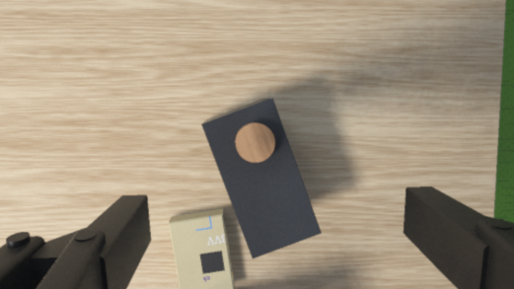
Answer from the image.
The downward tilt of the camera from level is 81 degrees.
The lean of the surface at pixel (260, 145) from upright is 90 degrees.
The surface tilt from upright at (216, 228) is 90 degrees.
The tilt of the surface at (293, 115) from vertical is 90 degrees.
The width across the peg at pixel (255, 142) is 2.0 centimetres.
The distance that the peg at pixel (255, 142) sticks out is 0.7 centimetres.
